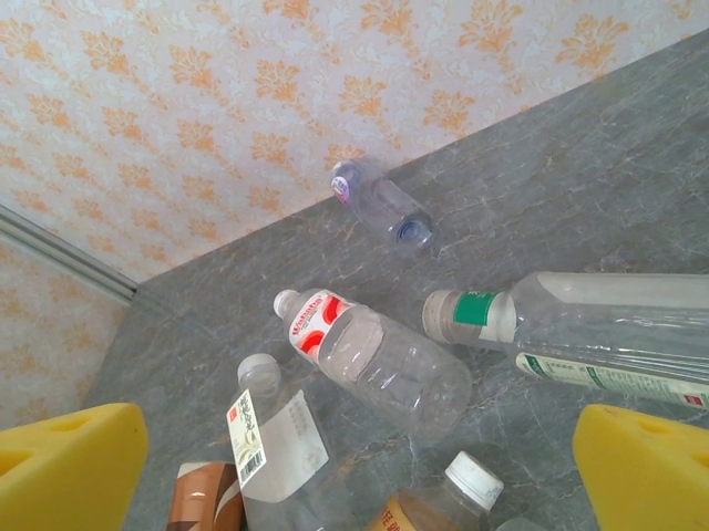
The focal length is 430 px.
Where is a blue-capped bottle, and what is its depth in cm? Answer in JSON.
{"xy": [388, 210], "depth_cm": 40.8}
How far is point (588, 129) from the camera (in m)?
0.387
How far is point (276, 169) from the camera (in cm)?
57.1
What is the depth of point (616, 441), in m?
0.080
